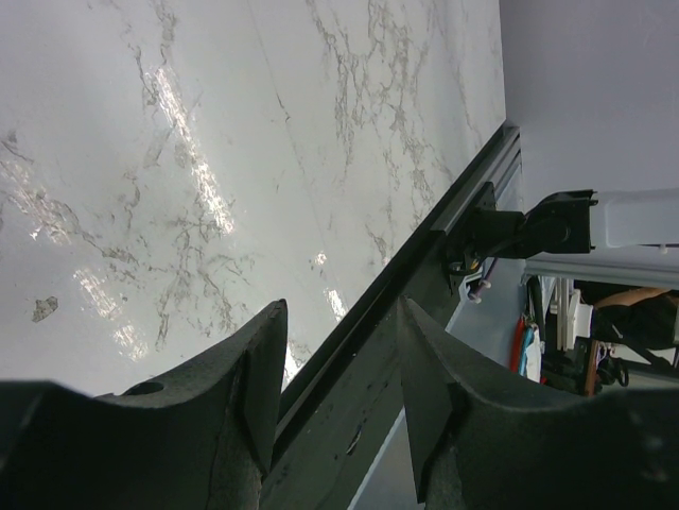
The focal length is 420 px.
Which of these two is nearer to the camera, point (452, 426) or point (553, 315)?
point (452, 426)

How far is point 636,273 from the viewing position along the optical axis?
2.515 ft

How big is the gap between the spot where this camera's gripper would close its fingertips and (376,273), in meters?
0.231

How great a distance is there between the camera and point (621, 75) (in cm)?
63.1

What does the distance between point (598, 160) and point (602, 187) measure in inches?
1.99

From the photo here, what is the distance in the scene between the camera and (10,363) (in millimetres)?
156

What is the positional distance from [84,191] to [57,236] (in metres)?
0.021

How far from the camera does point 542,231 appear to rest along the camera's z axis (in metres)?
0.475

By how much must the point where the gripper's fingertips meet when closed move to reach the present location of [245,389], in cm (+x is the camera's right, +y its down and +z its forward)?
(-1.9, 0.9, -6.3)

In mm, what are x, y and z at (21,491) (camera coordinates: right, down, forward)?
(-26, 19, 33)

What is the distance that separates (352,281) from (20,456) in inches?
12.45

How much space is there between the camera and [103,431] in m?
0.042

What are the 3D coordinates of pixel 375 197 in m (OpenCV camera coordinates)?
(0.026, -0.052, 0.365)

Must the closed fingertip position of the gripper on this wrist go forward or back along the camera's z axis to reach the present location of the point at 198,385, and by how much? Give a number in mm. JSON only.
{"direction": "back", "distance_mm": 74}

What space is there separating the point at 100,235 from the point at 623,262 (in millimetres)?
873

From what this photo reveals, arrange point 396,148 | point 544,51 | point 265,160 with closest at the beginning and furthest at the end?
point 265,160, point 396,148, point 544,51

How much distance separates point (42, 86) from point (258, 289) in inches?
5.76

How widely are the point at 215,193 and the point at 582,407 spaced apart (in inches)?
8.50

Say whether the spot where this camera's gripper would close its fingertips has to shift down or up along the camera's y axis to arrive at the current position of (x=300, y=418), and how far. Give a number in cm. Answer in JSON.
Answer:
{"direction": "down", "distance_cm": 10.1}

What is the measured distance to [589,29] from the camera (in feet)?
2.026

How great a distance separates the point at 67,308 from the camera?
171 millimetres

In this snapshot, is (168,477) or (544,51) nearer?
(168,477)

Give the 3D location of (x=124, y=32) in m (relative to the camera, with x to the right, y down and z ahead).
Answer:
(-0.097, -0.098, 0.180)

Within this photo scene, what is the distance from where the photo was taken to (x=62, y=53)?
0.161m

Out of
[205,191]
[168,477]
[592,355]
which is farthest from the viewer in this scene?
[592,355]

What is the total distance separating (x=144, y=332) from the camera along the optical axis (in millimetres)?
200

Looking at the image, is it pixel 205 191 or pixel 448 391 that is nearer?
pixel 448 391
